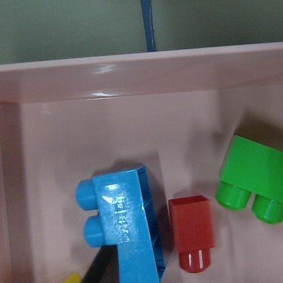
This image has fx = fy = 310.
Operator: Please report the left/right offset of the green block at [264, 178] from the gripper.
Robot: 2in right.
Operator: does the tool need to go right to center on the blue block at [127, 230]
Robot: No.
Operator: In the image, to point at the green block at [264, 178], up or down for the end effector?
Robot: Should be up.
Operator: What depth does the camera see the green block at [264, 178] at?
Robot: About 9in.
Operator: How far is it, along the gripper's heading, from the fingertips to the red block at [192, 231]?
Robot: 3in.
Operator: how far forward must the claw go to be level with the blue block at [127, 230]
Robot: Close to 3in.
